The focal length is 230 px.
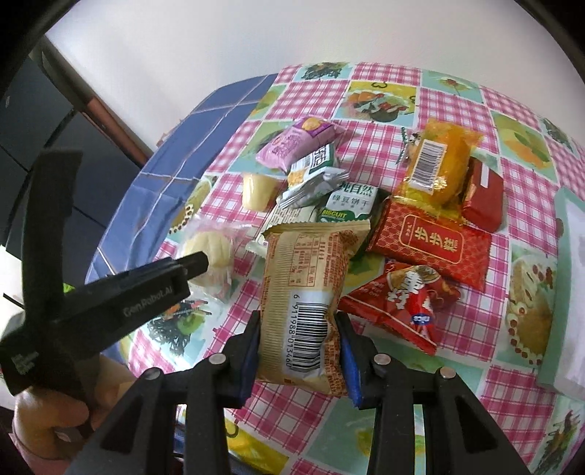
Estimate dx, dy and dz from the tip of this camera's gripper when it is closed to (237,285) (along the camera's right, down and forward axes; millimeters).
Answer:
(-60, -8, 90)

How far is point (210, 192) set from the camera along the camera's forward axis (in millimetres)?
294

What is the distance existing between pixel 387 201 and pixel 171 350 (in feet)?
0.884

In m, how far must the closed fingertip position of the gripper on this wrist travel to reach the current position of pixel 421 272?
0.086

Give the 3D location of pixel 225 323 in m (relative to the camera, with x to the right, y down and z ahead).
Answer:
(-0.069, 0.064, 0.204)

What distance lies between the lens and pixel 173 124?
2.530 ft

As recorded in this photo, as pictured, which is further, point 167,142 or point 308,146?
point 167,142

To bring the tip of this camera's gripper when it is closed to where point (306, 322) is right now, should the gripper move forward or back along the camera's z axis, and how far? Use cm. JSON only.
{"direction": "back", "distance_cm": 3.4}

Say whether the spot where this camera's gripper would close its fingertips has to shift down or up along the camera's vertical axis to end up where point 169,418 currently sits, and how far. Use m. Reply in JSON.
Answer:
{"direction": "down", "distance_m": 0.019}

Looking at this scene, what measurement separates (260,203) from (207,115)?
15.44 inches

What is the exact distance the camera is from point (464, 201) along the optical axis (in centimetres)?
15.5

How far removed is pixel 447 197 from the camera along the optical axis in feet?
0.515

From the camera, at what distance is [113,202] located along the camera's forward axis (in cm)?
97.0

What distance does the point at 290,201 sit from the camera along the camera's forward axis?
0.672ft

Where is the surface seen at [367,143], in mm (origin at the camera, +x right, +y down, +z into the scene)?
(87, -141, 243)

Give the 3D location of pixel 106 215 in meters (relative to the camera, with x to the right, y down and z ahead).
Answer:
(-1.107, -0.243, 0.947)

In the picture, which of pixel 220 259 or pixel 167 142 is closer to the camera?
pixel 220 259

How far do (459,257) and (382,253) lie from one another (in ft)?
0.231

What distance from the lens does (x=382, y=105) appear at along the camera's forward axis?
258mm

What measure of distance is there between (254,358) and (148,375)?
46mm

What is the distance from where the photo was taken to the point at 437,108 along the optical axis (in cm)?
22.6

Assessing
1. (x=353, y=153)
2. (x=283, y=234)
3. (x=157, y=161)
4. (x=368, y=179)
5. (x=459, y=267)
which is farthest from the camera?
(x=157, y=161)

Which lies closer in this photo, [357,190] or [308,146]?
[357,190]

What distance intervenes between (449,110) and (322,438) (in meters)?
0.418

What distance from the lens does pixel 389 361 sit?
7.2 cm

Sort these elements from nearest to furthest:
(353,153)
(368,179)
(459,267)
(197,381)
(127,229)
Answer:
(197,381)
(459,267)
(368,179)
(353,153)
(127,229)

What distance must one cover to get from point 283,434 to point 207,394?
0.424 feet
